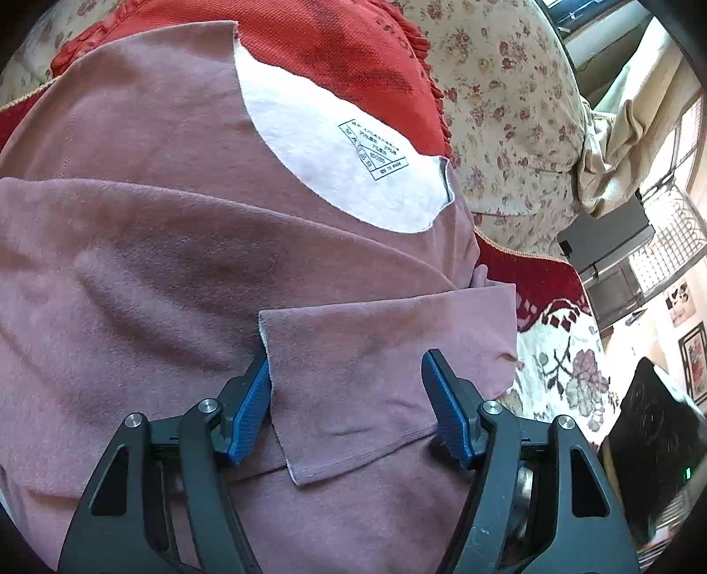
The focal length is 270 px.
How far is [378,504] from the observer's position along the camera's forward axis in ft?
0.371

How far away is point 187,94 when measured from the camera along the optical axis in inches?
3.16

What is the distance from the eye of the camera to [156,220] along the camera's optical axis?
3.31 inches

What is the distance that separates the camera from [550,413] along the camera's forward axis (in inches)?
12.77

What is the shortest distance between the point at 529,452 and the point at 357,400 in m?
0.093

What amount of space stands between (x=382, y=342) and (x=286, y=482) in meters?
0.094

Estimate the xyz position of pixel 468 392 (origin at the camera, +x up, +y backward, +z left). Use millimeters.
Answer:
(-37, -86, -42)

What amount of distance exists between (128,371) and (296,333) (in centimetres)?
7.6

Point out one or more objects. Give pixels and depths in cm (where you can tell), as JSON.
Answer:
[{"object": "printed label", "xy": [376, 153], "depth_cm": 14.5}, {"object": "bedspread", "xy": [561, 353], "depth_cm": 40.2}, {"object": "dusty-pink shirt", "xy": [155, 247], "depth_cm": 8.5}, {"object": "red cushion", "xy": [354, 49]}, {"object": "floral pillow", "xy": [508, 111], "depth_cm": 34.4}, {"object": "sleeve", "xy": [380, 375], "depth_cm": 15.3}]

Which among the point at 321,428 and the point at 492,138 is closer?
the point at 321,428

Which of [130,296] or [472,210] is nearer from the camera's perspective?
[130,296]

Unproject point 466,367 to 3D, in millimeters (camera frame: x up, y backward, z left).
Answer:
(-65, -208, -97)

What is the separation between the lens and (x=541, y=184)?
0.482 meters

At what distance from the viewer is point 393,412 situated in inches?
5.90

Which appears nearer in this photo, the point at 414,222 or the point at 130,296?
the point at 130,296

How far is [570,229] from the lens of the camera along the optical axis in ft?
2.413

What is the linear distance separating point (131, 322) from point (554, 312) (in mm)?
614

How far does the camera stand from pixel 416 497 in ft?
0.412
